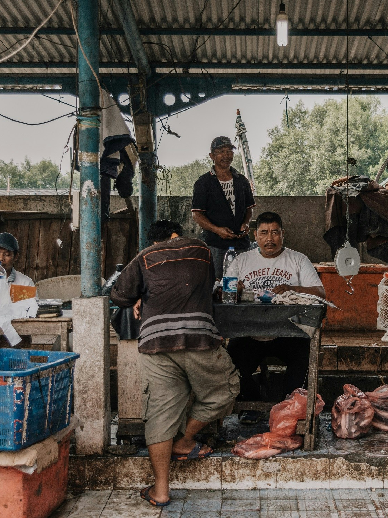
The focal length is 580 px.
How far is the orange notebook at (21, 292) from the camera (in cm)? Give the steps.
Edge pixels: (9, 293), (36, 293)
Actual size ≈ 22.1 cm
Size in pixels = 36 - 9 = 27 px
Distance = focal length · actual size / size in pixels = 580 · 22.1 / 27 = 474.7 cm
